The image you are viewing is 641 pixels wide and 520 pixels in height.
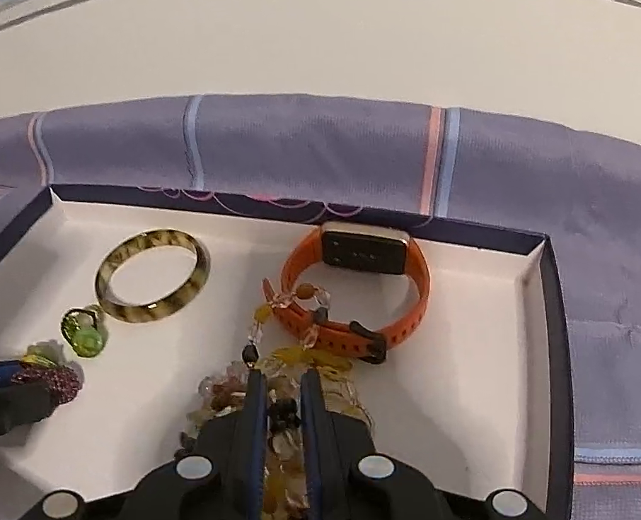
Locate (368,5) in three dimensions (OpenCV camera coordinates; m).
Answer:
(0.032, -0.153, 0.228)

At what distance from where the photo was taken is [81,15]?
262mm

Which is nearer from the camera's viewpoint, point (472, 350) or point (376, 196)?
point (472, 350)

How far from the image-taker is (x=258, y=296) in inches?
8.07

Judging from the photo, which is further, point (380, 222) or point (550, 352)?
point (380, 222)

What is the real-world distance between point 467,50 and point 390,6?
5.3 cm

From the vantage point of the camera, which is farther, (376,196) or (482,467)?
(376,196)

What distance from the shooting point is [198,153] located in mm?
298

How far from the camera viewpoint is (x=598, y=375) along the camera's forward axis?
6.37 inches

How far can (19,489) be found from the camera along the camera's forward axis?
133 mm

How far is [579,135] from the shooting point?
0.233m

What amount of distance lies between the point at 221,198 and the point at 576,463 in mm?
209

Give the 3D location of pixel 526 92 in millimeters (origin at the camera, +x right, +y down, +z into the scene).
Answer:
(131, -105, 236)

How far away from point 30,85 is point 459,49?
1.199ft

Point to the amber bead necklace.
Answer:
(220, 391)

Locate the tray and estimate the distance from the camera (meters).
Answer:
(551, 349), 0.154 meters

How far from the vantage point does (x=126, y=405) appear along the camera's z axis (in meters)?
0.166

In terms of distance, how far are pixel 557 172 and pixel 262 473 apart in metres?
0.245

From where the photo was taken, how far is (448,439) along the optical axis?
150 millimetres
